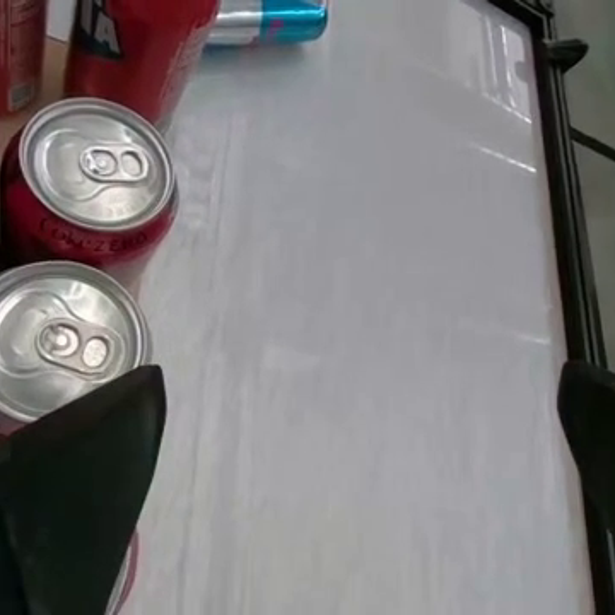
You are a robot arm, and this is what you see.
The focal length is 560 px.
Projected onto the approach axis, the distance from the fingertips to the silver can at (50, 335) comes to 6 cm.
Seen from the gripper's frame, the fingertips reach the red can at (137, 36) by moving 9 cm left, 8 cm up and 19 cm forward.
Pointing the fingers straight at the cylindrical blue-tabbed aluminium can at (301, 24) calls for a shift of 2 cm left and 11 cm up.
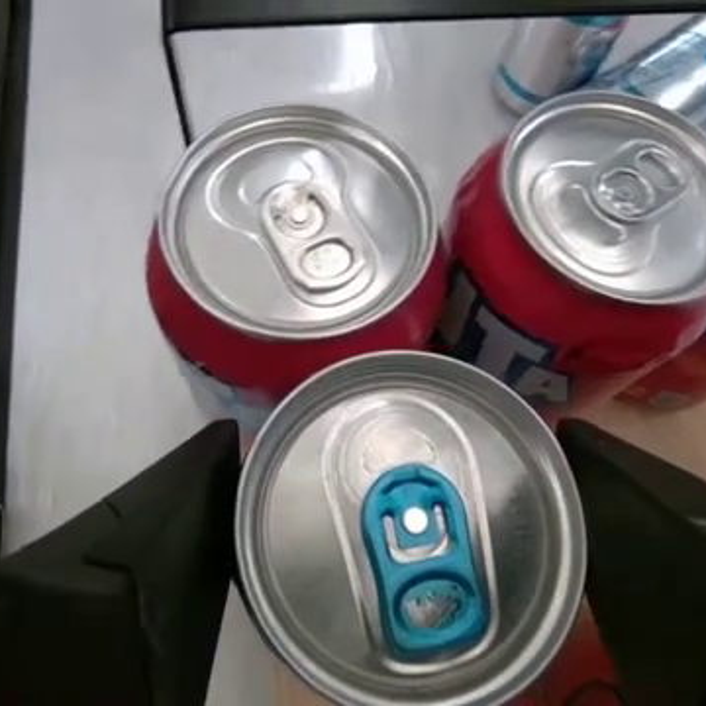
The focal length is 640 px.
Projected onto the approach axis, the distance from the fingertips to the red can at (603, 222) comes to 4 cm.
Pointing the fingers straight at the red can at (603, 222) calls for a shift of 4 cm right and 3 cm up.
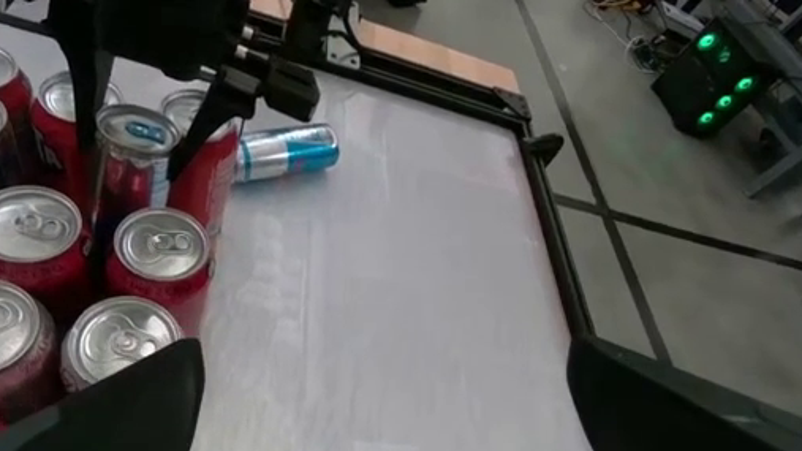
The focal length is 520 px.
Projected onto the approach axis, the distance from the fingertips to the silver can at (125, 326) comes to 15 cm.
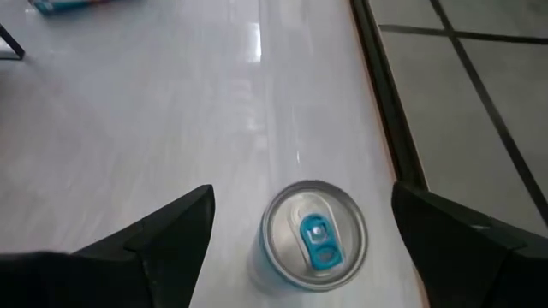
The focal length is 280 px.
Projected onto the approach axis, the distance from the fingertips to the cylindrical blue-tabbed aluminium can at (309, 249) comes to 1 cm.
